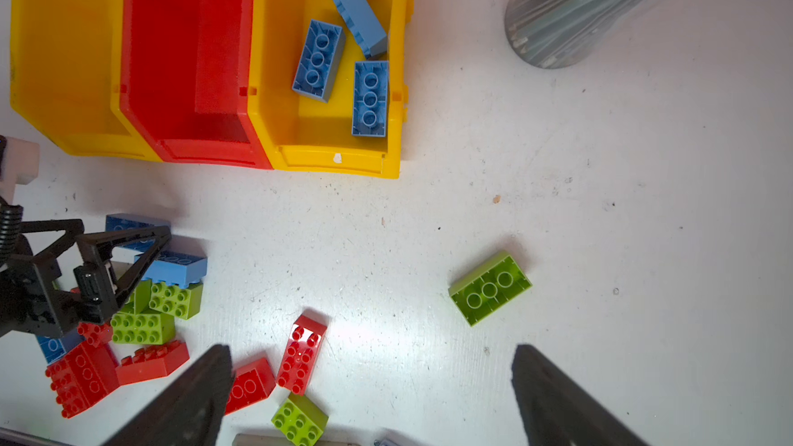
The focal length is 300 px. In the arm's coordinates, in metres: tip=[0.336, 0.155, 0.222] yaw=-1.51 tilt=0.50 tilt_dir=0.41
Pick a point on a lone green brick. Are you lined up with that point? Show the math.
Lone green brick: at (490, 287)
Going straight down, the gripper lands at: (406, 243)
Offset right in the picture ~ 0.076 m
Offset up in the picture ~ -0.034 m
Picture right, in the arm's axes = (cos(yaw), sin(yaw)) = (cos(-1.51), sin(-1.51)) = (0.061, -0.998)
Picture up, in the arm's axes = (-sin(yaw), cos(yaw)) = (0.998, 0.061)
Move = offset right * picture right + offset up * picture up = 0.076 * (0.061, -0.998) + (-0.034) * (0.998, 0.061) = (-0.029, -0.078) m
Goal = tip + move = (0.336, 0.155) + (-0.029, -0.078) = (0.307, 0.077) m
Length of the move = sqrt((-0.029)**2 + (-0.078)**2) = 0.083 m
Lined up (within 0.02 m)? 0.083 >= 0.02, so no
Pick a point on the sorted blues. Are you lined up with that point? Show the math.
Sorted blues: at (320, 60)
Going straight down, the gripper lands at: (406, 243)
Offset right in the picture ~ -0.080 m
Offset up in the picture ~ 0.167 m
Picture right, in the arm's axes = (cos(yaw), sin(yaw)) = (cos(-1.51), sin(-1.51)) = (0.061, -0.998)
Picture up, in the arm's axes = (-sin(yaw), cos(yaw)) = (0.998, 0.061)
Move = offset right * picture right + offset up * picture up = -0.080 * (0.061, -0.998) + 0.167 * (0.998, 0.061) = (0.162, 0.090) m
Goal = tip + move = (0.336, 0.155) + (0.162, 0.090) = (0.498, 0.245) m
Length of the move = sqrt(0.162**2 + 0.090**2) = 0.185 m
Lined up (within 0.02 m)? 0.185 >= 0.02, so no
